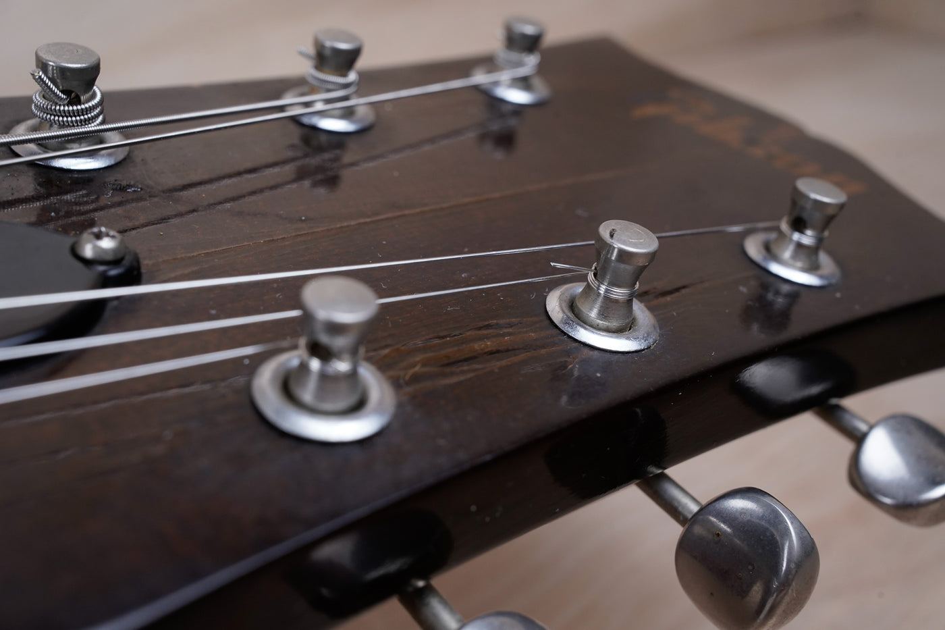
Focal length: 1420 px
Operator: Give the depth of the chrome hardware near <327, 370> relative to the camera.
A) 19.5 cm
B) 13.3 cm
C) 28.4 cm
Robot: B
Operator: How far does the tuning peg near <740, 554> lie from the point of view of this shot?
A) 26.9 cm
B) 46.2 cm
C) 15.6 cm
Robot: C
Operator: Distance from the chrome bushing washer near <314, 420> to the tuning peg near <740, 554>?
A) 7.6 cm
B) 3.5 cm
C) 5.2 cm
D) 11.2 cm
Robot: C
